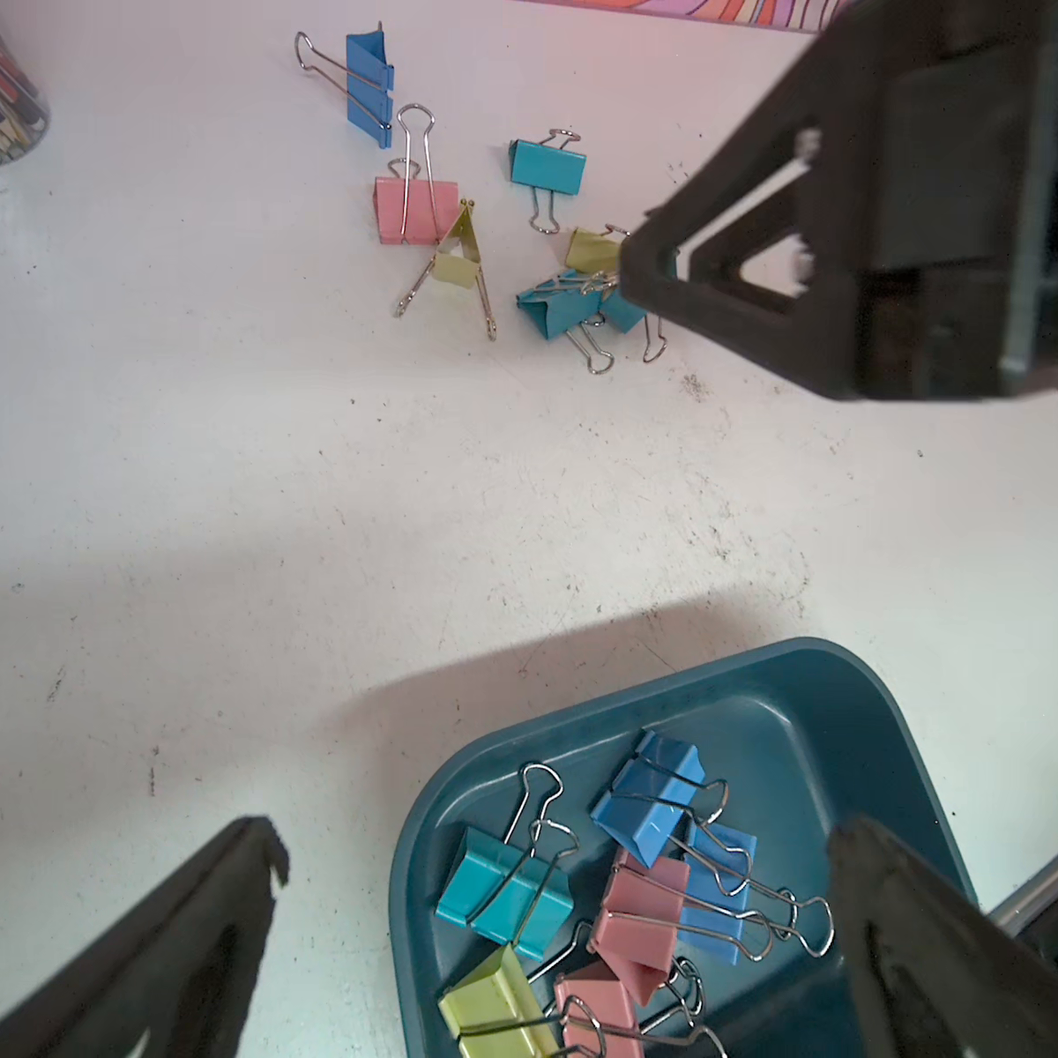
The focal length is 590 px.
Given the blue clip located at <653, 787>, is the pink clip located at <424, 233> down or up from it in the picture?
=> up
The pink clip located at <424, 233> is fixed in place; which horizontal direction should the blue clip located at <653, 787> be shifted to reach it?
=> left
